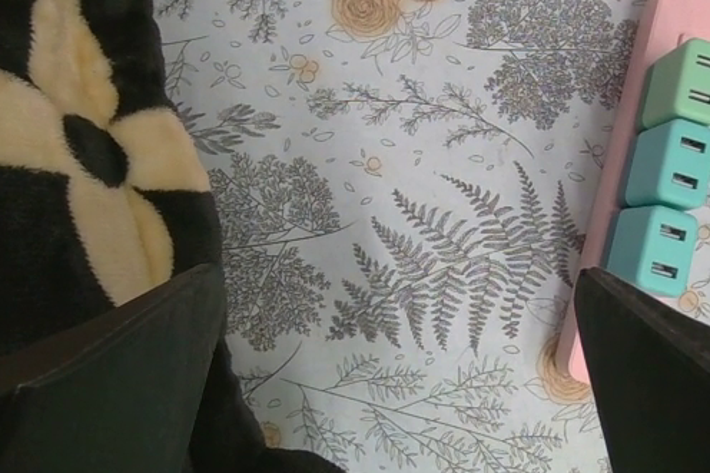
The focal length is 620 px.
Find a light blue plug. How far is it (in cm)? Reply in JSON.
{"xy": [649, 260], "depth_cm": 28.1}
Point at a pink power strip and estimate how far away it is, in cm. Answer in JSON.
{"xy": [686, 13], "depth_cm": 34.6}
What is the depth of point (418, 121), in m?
0.353
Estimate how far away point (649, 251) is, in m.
0.281
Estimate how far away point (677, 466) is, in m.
0.095
